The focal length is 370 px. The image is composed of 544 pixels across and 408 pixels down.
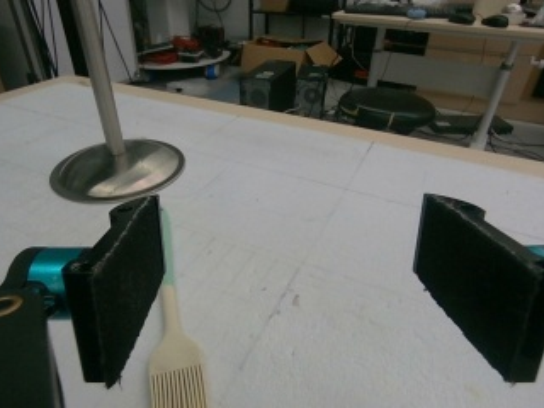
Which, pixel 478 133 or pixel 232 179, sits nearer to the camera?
pixel 232 179

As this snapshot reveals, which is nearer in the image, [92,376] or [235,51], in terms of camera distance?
[92,376]

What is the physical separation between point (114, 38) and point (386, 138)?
8.103ft

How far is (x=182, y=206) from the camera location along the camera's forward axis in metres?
0.356

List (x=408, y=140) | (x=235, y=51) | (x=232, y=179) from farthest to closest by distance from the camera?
(x=235, y=51) > (x=408, y=140) > (x=232, y=179)

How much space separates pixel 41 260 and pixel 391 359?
0.703ft

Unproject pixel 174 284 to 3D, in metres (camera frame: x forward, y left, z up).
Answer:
(0.273, 0.073, -0.060)

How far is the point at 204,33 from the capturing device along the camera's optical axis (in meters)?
3.360

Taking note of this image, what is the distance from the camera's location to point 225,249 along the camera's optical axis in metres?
0.307

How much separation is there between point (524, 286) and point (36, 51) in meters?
2.468

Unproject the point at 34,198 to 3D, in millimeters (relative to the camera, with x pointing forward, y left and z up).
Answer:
(360, 241, 6)

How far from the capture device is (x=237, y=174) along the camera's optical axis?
412mm

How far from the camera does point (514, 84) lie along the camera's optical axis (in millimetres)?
2114

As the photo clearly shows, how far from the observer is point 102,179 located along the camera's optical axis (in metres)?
0.382

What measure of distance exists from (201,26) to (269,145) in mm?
3541

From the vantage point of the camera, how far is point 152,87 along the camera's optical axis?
2850mm

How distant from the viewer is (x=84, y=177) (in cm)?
38.4
